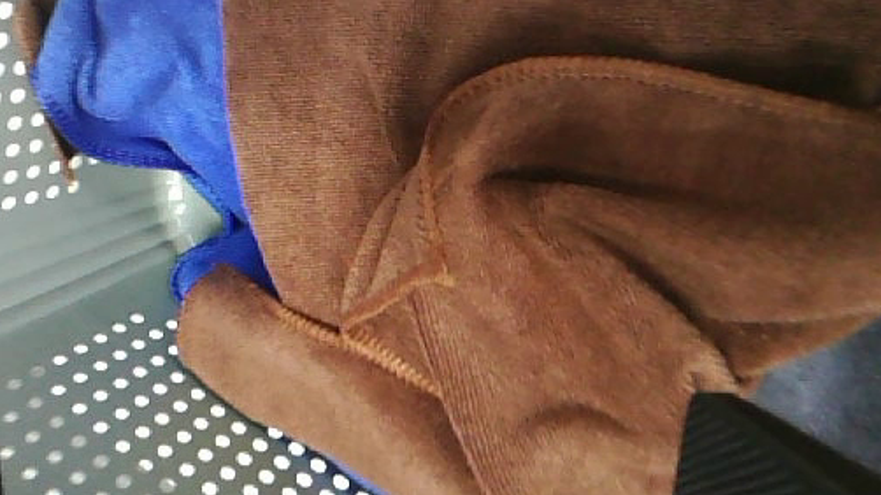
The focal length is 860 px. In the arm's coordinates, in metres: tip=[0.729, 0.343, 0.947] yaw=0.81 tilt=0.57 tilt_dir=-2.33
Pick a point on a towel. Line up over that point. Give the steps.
Towel: pixel (529, 208)
Spot straight below the gripper: (594, 218)
Offset right in the image ≈ -0.016 m
Offset up in the image ≈ 0.000 m
Image right, in the arm's axes = (cos(yaw), sin(yaw)) = (cos(0.81), sin(0.81)) = (0.689, 0.724)
Image up, in the arm's axes = (-sin(yaw), cos(yaw)) = (-0.724, 0.689)
Move = offset right × image right + offset up × image up = -0.016 × (0.689, 0.724) + 0.000 × (-0.724, 0.689) = (-0.011, -0.012) m
New position = tip + move = (0.729, 0.343) + (-0.011, -0.012) = (0.718, 0.331) m
Distance to move = √((-0.011)² + (-0.012)²) = 0.016 m
Lined up before moving (within 0.02 m)? 0.016 < 0.02, so yes
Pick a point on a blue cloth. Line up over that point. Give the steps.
Blue cloth: pixel (127, 51)
Spot straight below the gripper: (594, 218)
Offset right in the image ≈ -0.158 m
Offset up in the image ≈ 0.027 m
Image right, in the arm's axes = (cos(yaw), sin(yaw)) = (cos(0.81), sin(0.81)) = (0.689, 0.724)
Image up, in the arm's axes = (-sin(yaw), cos(yaw)) = (-0.724, 0.689)
Move = offset right × image right + offset up × image up = -0.158 × (0.689, 0.724) + 0.027 × (-0.724, 0.689) = (-0.128, -0.096) m
New position = tip + move = (0.729, 0.343) + (-0.128, -0.096) = (0.601, 0.247) m
Distance to move = √((-0.128)² + (-0.096)²) = 0.160 m
Lined up before moving (within 0.02 m)? 0.160 ≥ 0.02, so no
